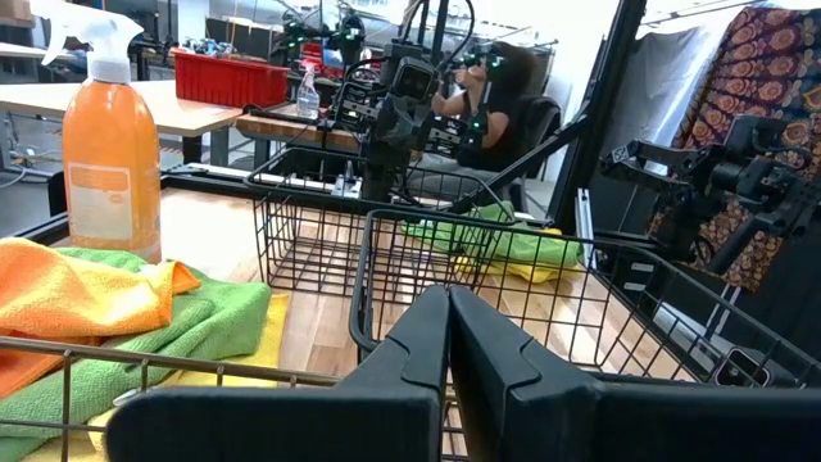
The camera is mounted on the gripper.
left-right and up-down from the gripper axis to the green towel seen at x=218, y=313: Left: 17.0 centimeters, then down: 12.0 centimeters
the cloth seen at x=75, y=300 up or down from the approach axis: Down
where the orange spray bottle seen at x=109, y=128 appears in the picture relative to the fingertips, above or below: Above
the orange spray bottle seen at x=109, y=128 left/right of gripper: Left
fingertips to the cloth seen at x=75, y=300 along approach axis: 15.3 centimeters
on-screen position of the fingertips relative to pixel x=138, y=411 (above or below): Above
